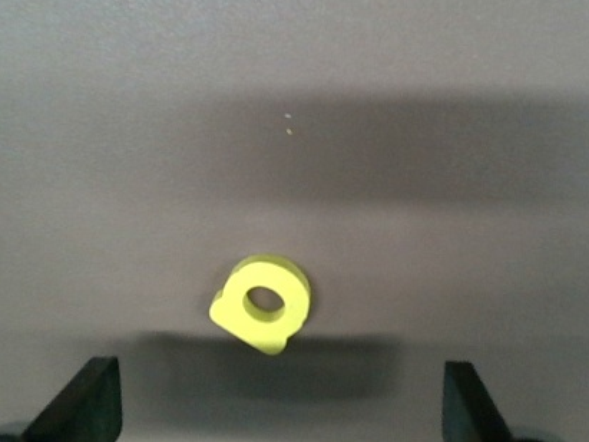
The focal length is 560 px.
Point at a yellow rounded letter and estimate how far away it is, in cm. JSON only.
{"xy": [238, 313], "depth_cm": 15.4}
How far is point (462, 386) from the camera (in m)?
0.131
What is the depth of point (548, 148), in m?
0.151
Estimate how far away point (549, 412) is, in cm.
17.0
